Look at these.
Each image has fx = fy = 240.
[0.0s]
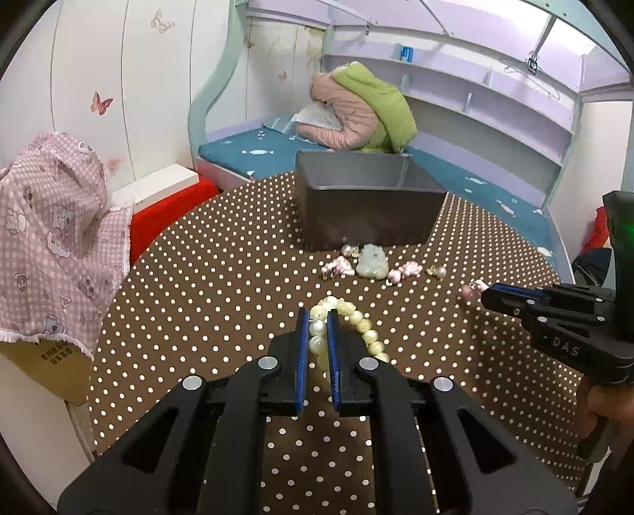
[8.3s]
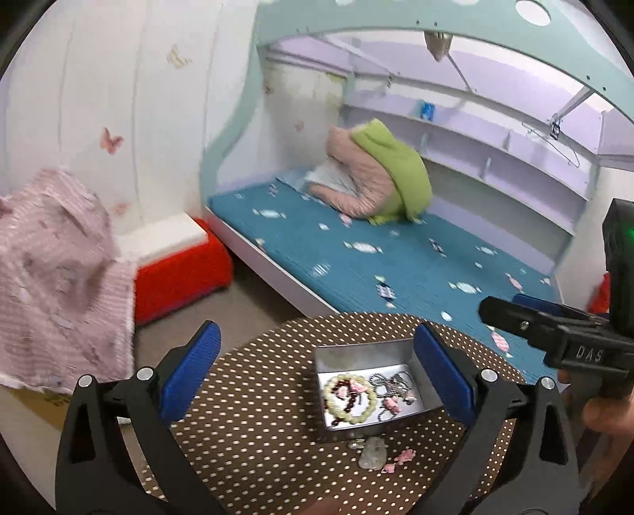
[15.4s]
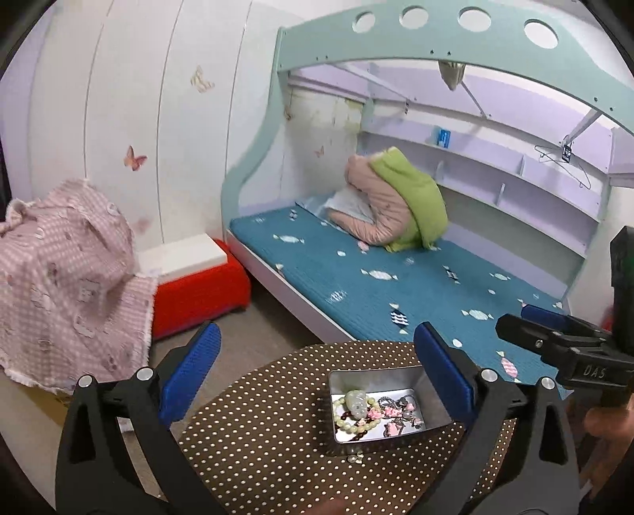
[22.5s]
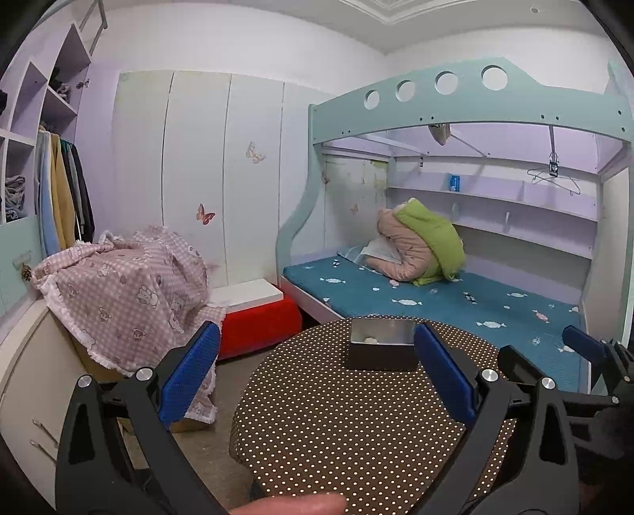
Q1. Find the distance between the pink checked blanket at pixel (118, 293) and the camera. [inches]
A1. 22.6

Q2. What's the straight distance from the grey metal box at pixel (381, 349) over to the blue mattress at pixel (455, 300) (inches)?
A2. 43.1

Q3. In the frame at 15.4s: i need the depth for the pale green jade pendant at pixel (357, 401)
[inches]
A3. 10.9

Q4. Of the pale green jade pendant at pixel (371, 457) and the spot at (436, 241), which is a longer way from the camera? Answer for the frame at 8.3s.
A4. spot at (436, 241)

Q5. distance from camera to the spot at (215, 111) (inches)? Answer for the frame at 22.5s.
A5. 49.0

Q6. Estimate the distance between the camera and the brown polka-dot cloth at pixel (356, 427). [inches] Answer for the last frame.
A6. 11.8

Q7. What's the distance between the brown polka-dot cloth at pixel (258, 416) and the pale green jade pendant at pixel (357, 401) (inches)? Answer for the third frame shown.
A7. 5.1

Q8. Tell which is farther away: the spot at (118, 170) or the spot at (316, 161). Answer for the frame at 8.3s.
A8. spot at (316, 161)

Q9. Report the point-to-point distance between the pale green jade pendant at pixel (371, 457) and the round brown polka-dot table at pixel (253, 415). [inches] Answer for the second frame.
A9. 5.5

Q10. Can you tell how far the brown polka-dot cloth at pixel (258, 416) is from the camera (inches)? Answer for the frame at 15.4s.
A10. 10.0

